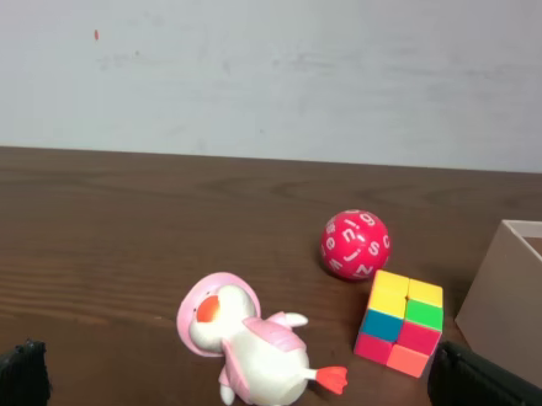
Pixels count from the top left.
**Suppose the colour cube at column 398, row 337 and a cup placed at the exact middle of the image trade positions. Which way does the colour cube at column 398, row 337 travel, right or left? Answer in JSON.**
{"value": "left"}

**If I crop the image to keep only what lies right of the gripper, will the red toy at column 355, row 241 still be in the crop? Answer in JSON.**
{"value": "yes"}

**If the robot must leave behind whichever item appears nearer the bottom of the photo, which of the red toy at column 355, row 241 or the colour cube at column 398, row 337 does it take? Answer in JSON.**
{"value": "the red toy"}

